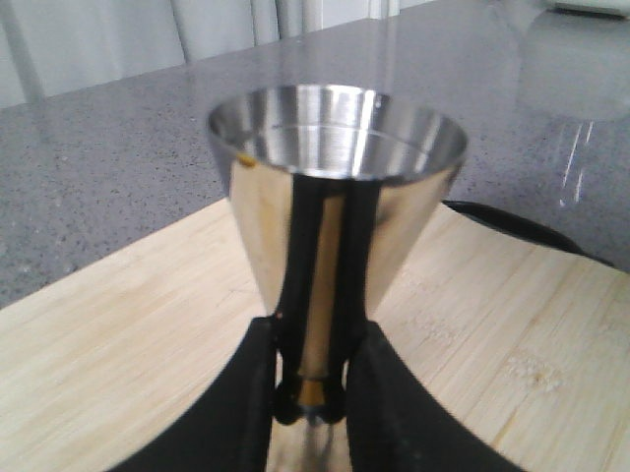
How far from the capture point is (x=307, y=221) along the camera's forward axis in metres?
0.073

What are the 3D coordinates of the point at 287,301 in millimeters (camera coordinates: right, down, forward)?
(-5, 15, 87)

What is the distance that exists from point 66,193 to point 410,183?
32.2 cm

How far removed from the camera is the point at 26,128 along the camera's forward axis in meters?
0.433

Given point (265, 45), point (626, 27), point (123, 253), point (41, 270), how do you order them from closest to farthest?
point (123, 253)
point (41, 270)
point (265, 45)
point (626, 27)

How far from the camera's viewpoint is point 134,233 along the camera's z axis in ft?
0.958

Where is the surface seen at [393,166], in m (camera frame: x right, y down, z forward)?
(0.017, -0.011, 0.107)

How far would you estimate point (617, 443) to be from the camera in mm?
157

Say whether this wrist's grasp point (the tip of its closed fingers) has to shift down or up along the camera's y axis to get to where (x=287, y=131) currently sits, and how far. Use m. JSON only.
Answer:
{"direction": "up", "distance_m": 0.052}

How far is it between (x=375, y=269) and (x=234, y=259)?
0.546 ft

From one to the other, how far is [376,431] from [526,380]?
12.8 centimetres

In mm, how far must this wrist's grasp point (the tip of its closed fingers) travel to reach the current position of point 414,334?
92

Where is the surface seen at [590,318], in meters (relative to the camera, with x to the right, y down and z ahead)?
(0.114, 0.042, 0.204)

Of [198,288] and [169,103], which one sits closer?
[198,288]

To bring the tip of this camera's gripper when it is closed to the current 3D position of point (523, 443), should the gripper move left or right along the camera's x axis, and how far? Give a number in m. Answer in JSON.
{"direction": "right", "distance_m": 0.067}

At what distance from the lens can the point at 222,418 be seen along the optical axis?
0.238ft

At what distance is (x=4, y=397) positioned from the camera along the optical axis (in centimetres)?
17.6

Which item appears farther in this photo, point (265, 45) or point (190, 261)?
point (265, 45)

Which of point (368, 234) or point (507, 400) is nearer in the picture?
point (368, 234)

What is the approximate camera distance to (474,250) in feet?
0.799

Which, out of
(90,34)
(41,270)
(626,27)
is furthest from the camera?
(626,27)

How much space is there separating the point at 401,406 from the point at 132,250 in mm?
199

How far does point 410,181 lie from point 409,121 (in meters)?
0.039

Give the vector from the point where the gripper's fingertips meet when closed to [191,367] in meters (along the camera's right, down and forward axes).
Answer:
(-0.047, 0.025, 0.069)

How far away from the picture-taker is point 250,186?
2.91 inches

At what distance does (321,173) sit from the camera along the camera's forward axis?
68 millimetres

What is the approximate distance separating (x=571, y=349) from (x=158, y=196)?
256mm
